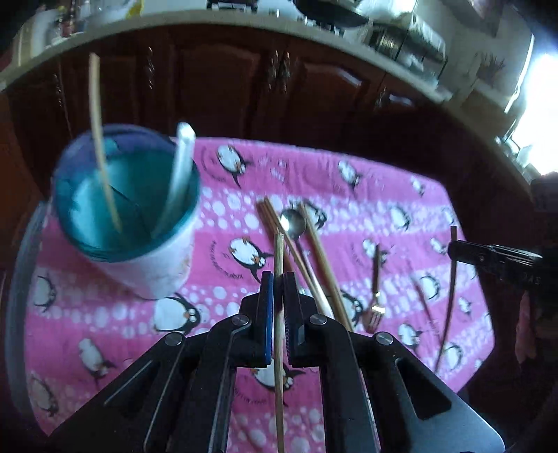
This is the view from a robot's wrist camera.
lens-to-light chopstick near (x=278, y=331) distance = 0.117m.
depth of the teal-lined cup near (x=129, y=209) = 0.159m.
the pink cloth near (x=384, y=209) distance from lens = 0.352m.
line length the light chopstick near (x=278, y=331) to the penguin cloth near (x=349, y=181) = 0.287m.
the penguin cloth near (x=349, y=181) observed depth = 0.338m.
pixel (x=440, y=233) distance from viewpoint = 0.367m.
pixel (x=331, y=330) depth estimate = 0.074m.
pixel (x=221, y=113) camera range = 0.644m.
